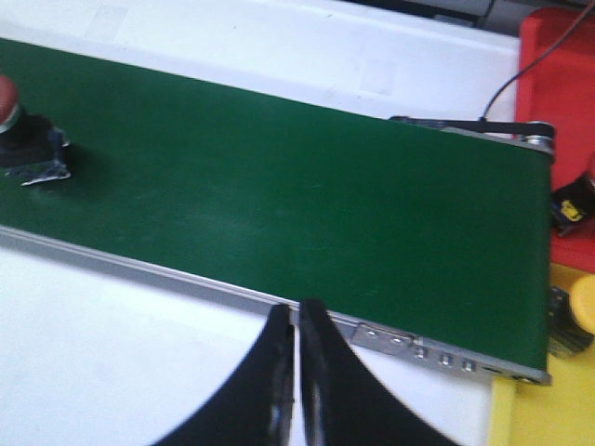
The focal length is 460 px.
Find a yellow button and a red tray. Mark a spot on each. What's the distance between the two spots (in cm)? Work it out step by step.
Yellow button: at (583, 288), depth ≈ 27.7 cm
Red tray: at (556, 92), depth ≈ 42.9 cm
Difference across the image ≈ 17.2 cm
Depth difference = 42.9 - 27.7 = 15.2 cm
Distance = sqrt(difference across the image^2 + depth difference^2) = sqrt(17.2^2 + 15.2^2) = 23.0 cm
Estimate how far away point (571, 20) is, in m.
0.425
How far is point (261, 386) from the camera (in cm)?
7.6
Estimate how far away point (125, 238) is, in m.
0.298
